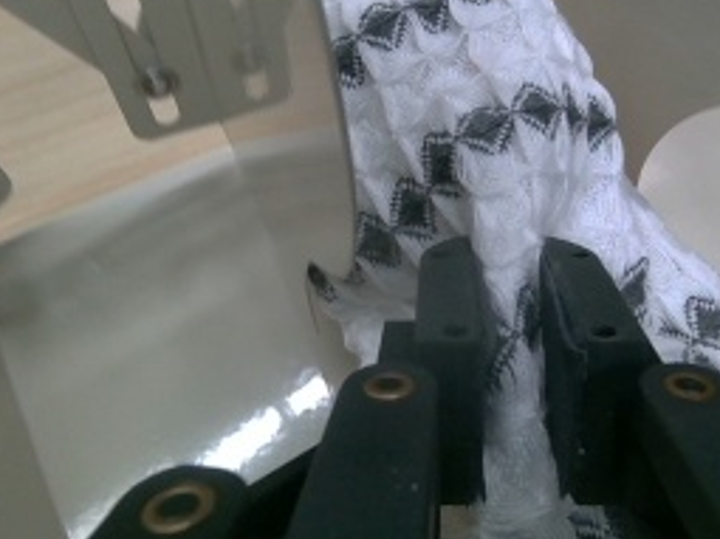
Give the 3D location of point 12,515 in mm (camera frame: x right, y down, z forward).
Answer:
(-81, 58, 160)

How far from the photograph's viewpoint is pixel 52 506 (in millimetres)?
160

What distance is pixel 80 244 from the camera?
7.60 inches

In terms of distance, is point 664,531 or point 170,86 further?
point 170,86

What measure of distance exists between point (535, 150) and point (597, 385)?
4.4 cm

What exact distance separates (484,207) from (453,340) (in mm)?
28

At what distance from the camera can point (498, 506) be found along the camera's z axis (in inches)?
3.63

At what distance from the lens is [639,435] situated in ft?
0.226

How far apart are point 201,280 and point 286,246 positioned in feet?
0.087

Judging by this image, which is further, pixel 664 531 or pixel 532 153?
pixel 532 153

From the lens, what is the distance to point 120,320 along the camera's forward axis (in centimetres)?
18.1

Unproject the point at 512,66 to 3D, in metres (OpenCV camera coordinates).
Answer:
(0.026, -0.035, 0.102)

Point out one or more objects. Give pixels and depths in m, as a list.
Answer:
- white black-patterned cloth (484,125): 0.098 m

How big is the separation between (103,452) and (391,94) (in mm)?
120

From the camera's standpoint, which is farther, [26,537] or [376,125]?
[26,537]

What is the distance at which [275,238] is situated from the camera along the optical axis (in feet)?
0.626

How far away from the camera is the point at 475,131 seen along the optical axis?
0.319 ft

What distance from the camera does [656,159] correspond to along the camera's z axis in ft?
0.683
